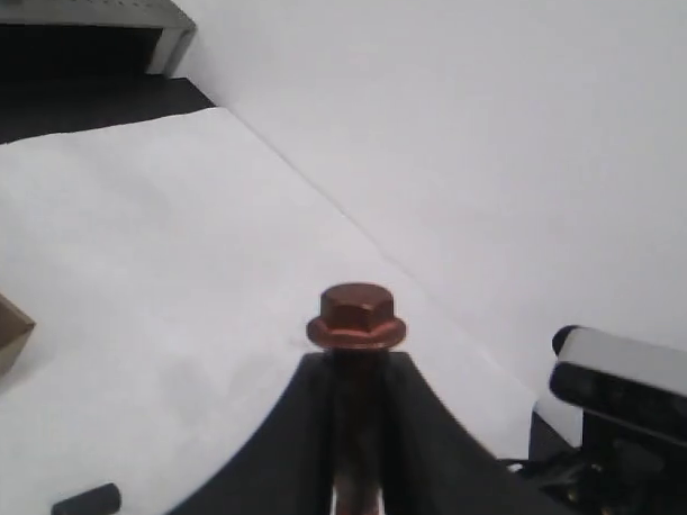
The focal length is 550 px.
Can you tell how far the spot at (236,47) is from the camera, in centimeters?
73.7 cm
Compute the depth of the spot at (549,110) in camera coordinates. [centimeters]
59.4 cm
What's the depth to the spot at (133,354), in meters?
0.426 m
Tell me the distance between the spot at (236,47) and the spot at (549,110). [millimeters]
410 mm
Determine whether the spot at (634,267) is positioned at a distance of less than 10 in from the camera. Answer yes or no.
no
